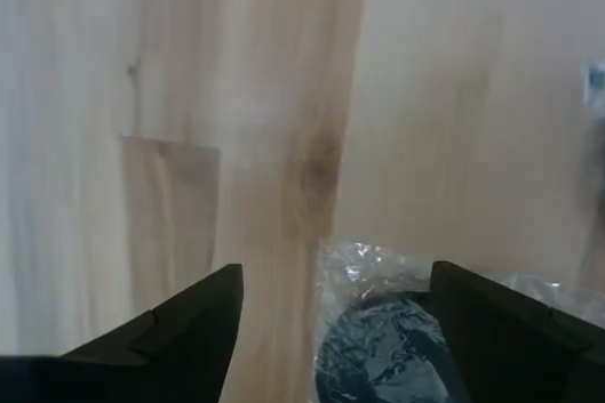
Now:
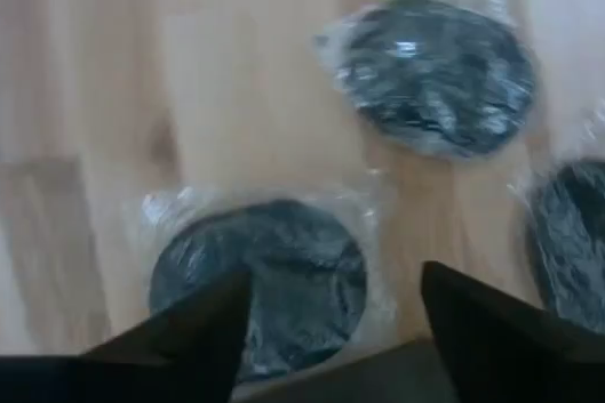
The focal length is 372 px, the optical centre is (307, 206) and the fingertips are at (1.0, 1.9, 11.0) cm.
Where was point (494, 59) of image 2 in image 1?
out of view
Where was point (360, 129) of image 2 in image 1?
[592, 233]
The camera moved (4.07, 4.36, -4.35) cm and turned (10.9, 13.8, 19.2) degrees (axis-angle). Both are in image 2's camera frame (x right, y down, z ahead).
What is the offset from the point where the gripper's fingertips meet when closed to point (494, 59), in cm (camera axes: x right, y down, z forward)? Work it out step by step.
In image 1: out of view, so can't triangulate
Estimated depth ≈ 19.1 cm
Right of the camera ≈ 9.7 cm
Down from the camera ≈ -7.7 cm
From the fingertips = (right, down, depth) - fingertips = (9.7, -7.7, 19.1) - (1.0, 1.9, 11.0) = (8.7, -9.6, 8.1) cm
Between the fingers? no
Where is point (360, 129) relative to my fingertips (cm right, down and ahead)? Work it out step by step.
In image 1: (592, 233)
Lens distortion: small
With the camera's turn undone = (592, 233) rotated by (-10.9, -13.8, -19.2) degrees = (478, 225)
Disparity in x = 478 - 360 = 118 px
Pixels from centre = 478 - 307 = 171 px
Depth = (focal length · move right - pixels from centre · move ahead) / disparity = (372 · 4.07 - 171 · (-4.35)) / 118 = (1514.04 - (-743.85)) / 118 = 2257.89 / 118 = 19.1 cm
Right of the camera = (x - centre x) · depth / focal length = (360 - 307) · 19.1 / 372 = 2.7 cm
Down from the camera = (y - centre y) · depth / focal length = (129 - 206) · 19.1 / 372 = -4.0 cm
From the fingertips = (right, down, depth) - fingertips = (2.7, -4.0, 19.1) - (1.0, 1.9, 11.0) = (1.7, -5.9, 8.1) cm
Between the fingers? no
